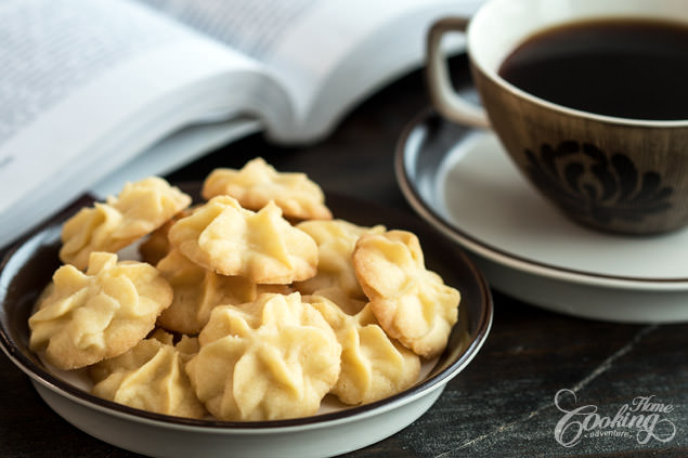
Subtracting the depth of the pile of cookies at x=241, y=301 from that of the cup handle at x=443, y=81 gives 0.124 meters.
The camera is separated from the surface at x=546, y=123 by 0.421 meters.
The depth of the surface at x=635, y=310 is 0.422 meters.
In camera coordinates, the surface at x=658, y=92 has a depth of 0.434 meters.
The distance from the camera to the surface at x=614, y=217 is 0.441 meters.
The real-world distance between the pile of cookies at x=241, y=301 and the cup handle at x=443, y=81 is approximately 0.159 meters.
